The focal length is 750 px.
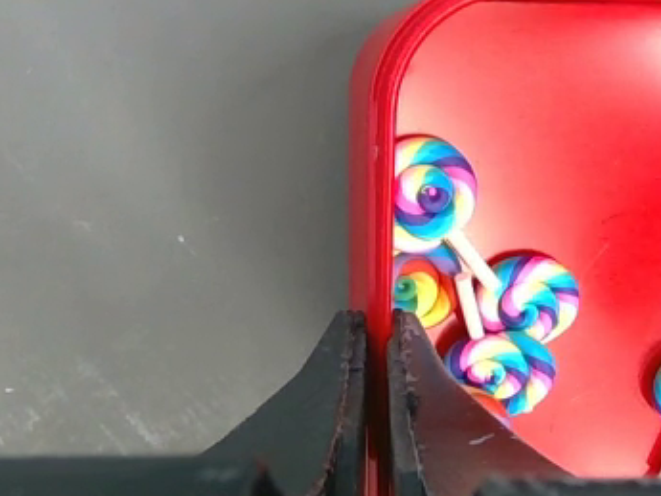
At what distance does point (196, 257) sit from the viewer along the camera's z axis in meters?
0.194

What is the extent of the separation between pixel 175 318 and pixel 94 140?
4.9cm

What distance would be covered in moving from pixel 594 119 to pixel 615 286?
44 mm

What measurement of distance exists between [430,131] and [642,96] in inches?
2.20

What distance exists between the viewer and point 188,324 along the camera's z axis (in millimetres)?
196

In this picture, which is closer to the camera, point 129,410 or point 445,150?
point 445,150

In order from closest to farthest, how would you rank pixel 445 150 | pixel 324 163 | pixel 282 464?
pixel 282 464
pixel 445 150
pixel 324 163

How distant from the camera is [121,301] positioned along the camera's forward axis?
0.194 m

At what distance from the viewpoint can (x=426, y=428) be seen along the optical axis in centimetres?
8.8

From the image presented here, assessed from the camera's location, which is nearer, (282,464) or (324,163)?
(282,464)

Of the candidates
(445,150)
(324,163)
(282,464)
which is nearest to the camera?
(282,464)

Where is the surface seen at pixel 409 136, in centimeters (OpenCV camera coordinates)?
(1.9, -2.6, 17.6)

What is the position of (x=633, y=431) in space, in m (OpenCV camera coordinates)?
(0.081, 0.049, 0.197)

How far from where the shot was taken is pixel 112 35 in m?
0.185

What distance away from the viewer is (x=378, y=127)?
0.132 m

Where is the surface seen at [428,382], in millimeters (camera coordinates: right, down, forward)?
(14, 19, 104)

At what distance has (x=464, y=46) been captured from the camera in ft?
0.581

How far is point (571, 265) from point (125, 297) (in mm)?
114

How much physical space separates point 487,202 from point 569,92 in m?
0.034

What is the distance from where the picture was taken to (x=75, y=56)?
18.5 centimetres

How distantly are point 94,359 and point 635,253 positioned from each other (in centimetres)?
14.2

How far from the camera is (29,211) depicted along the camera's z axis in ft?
0.620

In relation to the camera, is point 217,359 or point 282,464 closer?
point 282,464
